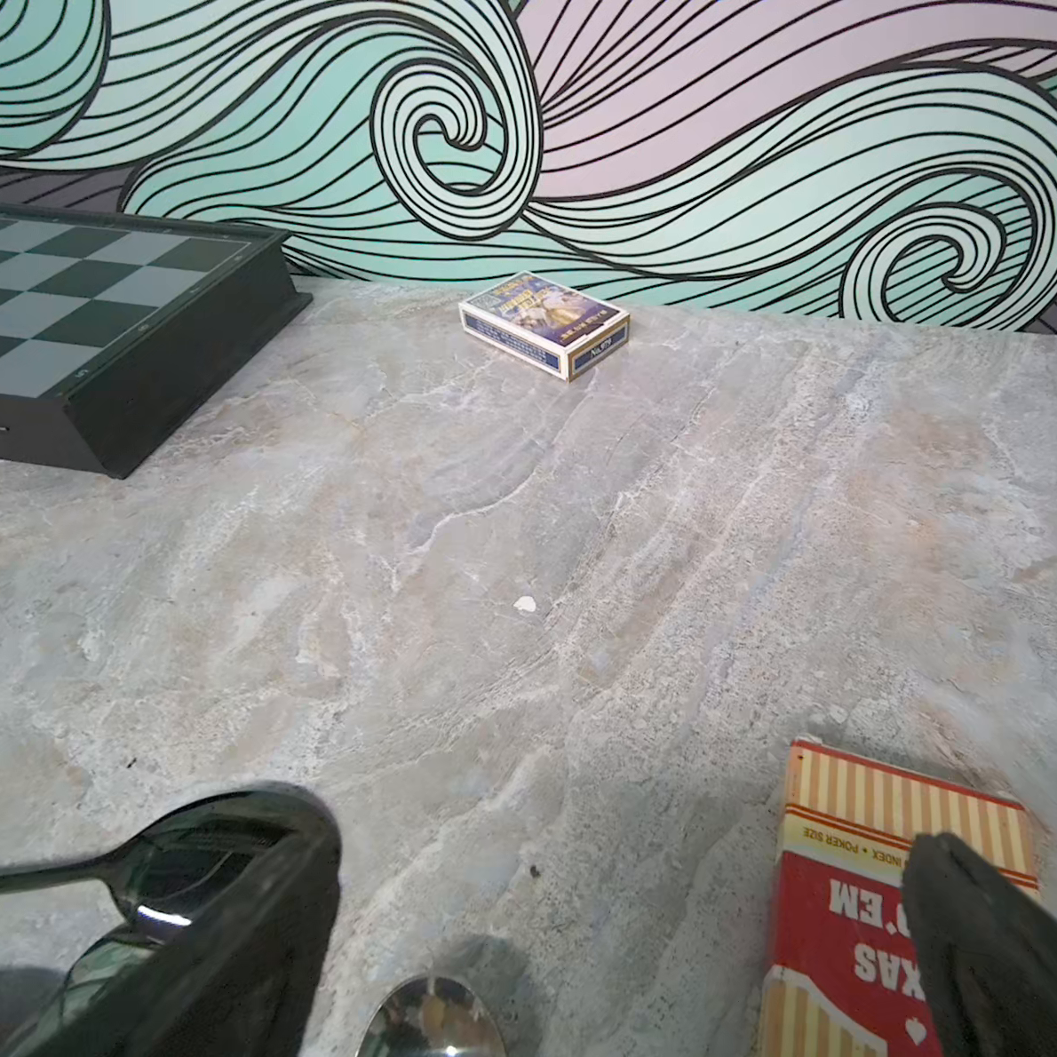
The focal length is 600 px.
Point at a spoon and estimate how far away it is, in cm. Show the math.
Position in the image: (429, 1027)
Endpoints: (371, 1020), (494, 1020)
Size in the image = 494 - 371 = 123 px
Real size ≈ 3.0 cm
Distance = focal length * real size / size in the image = 600 * 3.0 / 123 = 14.6 cm
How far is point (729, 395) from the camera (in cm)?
34.2
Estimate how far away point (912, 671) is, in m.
0.225
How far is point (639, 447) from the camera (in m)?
0.307
